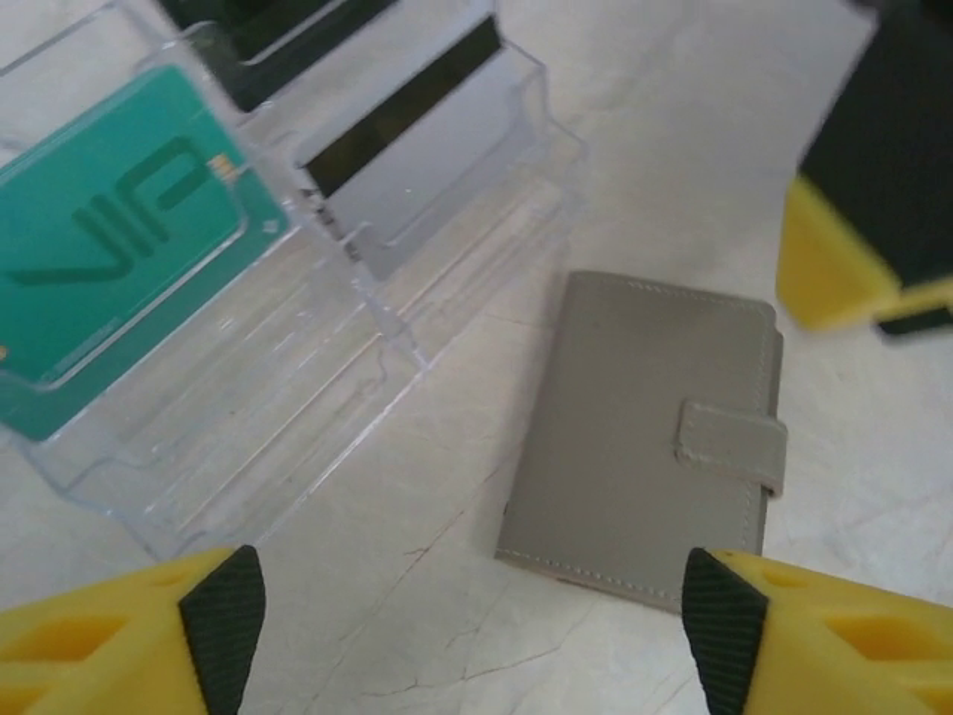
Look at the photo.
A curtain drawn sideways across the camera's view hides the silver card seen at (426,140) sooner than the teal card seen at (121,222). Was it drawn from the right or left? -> right
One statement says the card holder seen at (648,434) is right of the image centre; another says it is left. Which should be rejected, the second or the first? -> the second
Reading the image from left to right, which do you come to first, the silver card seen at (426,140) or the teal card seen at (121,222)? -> the teal card
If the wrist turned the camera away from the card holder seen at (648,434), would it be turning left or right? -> left
